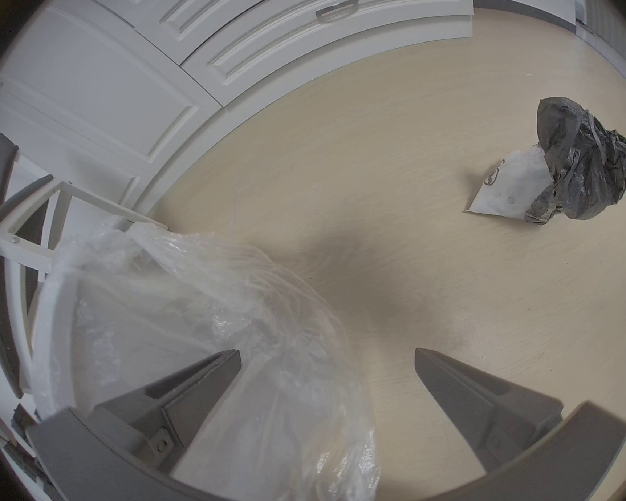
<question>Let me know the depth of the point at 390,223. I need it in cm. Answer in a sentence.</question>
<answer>The estimated depth of the point at 390,223 from the camera is 23.4cm.</answer>
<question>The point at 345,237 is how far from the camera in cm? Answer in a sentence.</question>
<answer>Relative to the camera, the point at 345,237 sits at a depth of 25.8cm.</answer>
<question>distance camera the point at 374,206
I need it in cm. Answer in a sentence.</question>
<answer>The camera is separated from the point at 374,206 by 25.1cm.</answer>
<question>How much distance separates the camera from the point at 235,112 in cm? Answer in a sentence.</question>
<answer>Judging by eye, the point at 235,112 is 49.1cm from the camera.</answer>
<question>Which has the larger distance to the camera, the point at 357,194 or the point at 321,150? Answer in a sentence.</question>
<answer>Ranking the point at 357,194 and the point at 321,150 by depth, the farther comes out as the point at 321,150.</answer>
